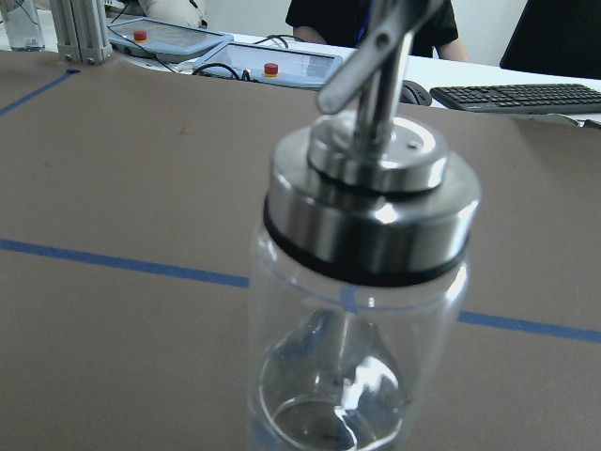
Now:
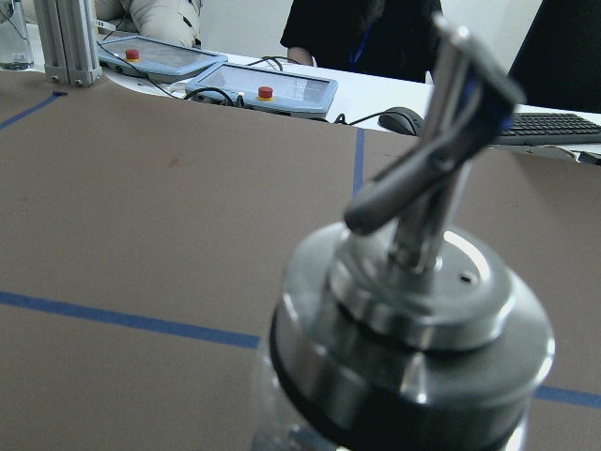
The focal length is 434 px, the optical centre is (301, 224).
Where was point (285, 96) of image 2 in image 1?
[291, 72]
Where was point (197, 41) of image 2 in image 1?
[203, 22]
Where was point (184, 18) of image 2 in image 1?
[190, 0]
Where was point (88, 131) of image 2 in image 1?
[102, 104]
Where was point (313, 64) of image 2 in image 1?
[319, 42]
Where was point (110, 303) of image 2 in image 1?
[129, 252]
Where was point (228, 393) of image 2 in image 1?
[238, 326]
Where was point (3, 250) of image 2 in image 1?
[29, 209]
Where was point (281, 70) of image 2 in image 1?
[286, 48]
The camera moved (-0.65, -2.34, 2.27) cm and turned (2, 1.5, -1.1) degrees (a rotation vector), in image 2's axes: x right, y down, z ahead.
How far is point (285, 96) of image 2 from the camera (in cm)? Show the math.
In image 1: (291, 72)
Lens distortion: small
Corrected for the turn = (291, 72) rotated by (-2, -1.5, 1.1) degrees = (283, 88)
Disparity in y = 88 - 96 = -8 px, too small to triangulate
Depth ≈ 91.1 cm
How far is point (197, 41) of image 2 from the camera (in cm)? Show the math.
In image 1: (203, 22)
Lens distortion: small
Corrected for the turn = (203, 22) rotated by (-2, -1.5, 1.1) degrees = (196, 37)
Disparity in y = 37 - 41 = -4 px, too small to triangulate
Depth ≈ 141.5 cm
